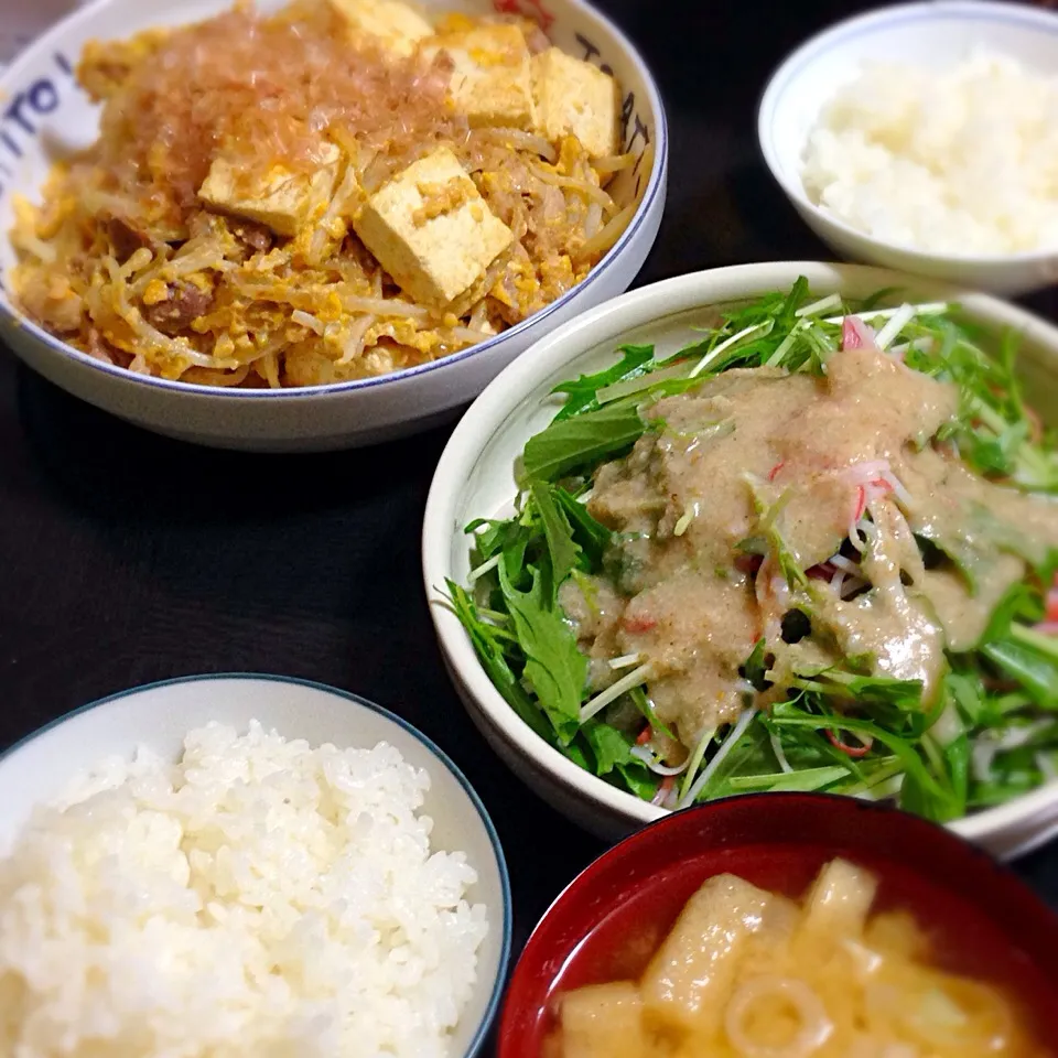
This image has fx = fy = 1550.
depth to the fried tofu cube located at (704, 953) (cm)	31.2
